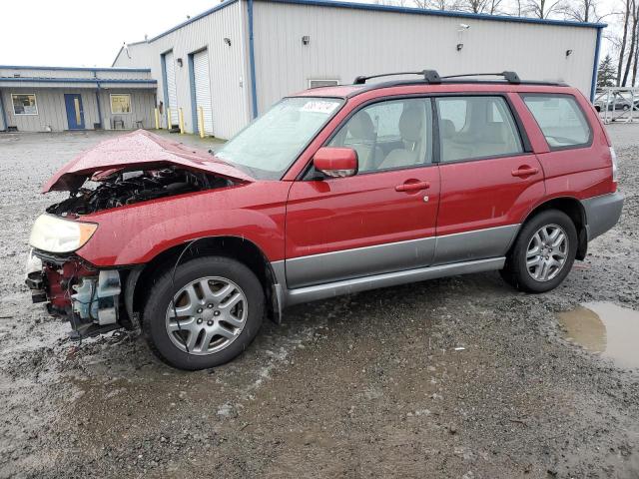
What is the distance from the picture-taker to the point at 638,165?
1201cm

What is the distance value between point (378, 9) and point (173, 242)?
1712cm

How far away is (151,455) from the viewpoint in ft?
8.79

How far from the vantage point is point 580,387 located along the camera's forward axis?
10.7 feet

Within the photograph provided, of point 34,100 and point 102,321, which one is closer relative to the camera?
point 102,321

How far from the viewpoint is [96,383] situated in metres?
3.33

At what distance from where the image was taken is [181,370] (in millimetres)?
3441

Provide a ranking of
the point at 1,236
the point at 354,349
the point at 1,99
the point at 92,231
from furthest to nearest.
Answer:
the point at 1,99, the point at 1,236, the point at 354,349, the point at 92,231

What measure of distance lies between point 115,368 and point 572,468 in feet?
9.15

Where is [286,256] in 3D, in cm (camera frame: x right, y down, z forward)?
(-23, 12, 354)

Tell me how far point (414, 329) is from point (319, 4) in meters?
15.7

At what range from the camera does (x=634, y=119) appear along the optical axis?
27891mm

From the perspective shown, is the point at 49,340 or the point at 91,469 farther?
the point at 49,340

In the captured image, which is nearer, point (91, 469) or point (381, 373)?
point (91, 469)

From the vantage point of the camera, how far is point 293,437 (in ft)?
9.26

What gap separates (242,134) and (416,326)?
224 centimetres

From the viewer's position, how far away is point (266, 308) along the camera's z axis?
13.0ft

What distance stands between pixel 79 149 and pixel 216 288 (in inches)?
754

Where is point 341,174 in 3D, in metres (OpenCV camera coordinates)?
(0.15, -0.45, 3.60)

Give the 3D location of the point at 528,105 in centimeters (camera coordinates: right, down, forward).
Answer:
(180, -115, 449)

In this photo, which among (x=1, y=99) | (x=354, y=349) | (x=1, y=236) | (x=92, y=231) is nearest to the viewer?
(x=92, y=231)

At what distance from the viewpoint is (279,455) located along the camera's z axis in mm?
2684

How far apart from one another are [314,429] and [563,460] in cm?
129
